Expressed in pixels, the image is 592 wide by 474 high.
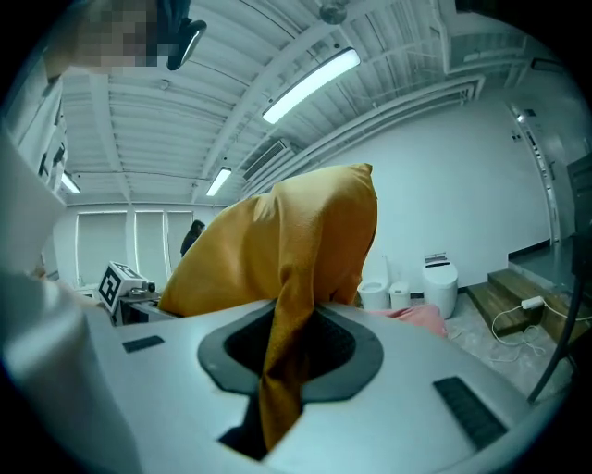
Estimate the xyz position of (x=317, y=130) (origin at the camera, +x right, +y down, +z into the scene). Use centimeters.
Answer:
(38.1, -170.9, 203.1)

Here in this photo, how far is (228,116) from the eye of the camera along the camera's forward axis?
144.2cm

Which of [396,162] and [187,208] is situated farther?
[187,208]

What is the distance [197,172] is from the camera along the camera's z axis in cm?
245.3

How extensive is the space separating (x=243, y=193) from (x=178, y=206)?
199.6cm

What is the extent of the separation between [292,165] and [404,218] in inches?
80.35

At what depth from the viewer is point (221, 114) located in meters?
1.392

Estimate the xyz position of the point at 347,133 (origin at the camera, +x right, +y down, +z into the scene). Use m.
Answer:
(0.760, -1.435, 1.709)

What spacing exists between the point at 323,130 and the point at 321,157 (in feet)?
1.617

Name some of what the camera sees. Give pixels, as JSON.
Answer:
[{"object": "orange fabric", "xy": [287, 259]}]

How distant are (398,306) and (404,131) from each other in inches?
94.00

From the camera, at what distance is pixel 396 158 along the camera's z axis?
161.5cm

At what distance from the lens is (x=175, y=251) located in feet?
9.913

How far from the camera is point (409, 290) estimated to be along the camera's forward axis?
4.249 ft

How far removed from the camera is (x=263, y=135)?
6.446 feet

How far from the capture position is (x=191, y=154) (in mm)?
1904

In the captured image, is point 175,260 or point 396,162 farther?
point 175,260

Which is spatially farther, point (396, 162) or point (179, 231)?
point (179, 231)
